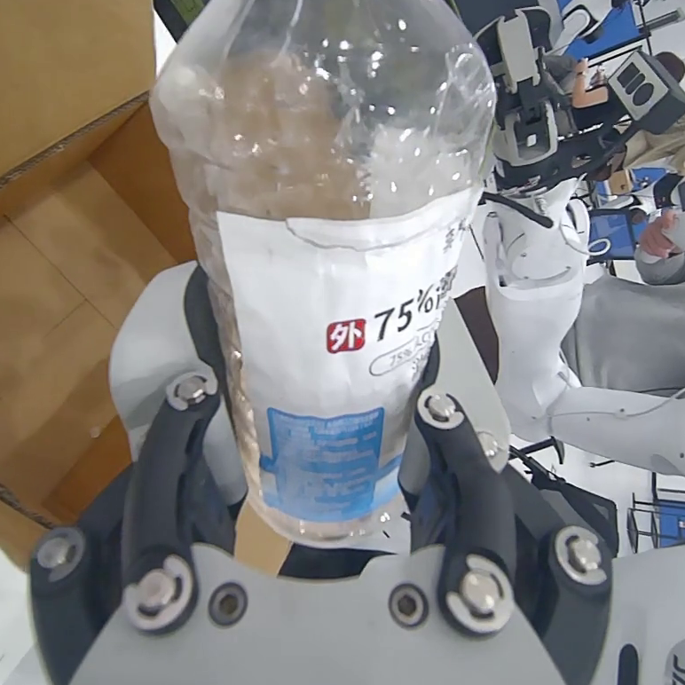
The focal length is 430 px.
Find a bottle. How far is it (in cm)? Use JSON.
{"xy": [318, 143], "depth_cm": 6.4}
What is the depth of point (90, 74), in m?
0.294
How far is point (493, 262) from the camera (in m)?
0.517
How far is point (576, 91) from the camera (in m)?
0.363
